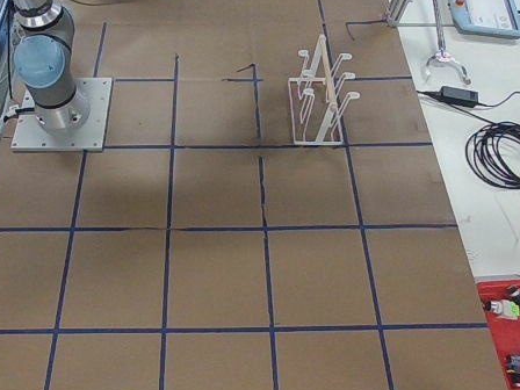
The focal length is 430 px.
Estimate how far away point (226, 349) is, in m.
0.93
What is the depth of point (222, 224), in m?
1.07
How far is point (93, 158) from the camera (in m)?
1.16
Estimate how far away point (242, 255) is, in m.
1.03
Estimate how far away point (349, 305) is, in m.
0.96
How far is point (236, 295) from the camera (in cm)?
98.1
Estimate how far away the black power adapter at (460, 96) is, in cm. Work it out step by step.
Opposite edges: (440, 92), (479, 99)
True size ≈ 11.7 cm
Size in pixels = √((479 − 440)² + (99 − 92)²) = 40 px
Depth = focal length × true size ÷ size in pixels = 430 × 11.7 ÷ 40 = 125.8 cm
